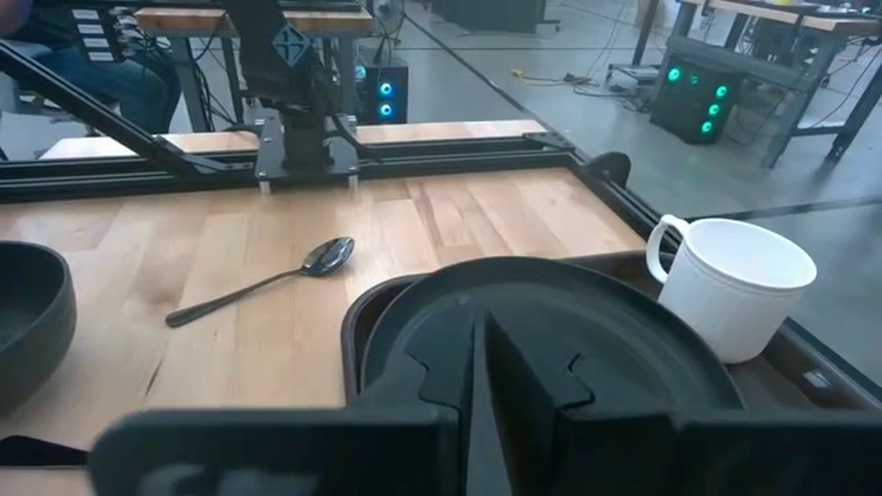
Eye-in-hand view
Would turning the camera left swing it toward or away from the black plate at (626, 332)?
A. away from
B. toward
A. away from
To push the mug at (736, 281) out of the shot without it ever being centred, should the camera turn left or right?
A. left
B. right
A. left
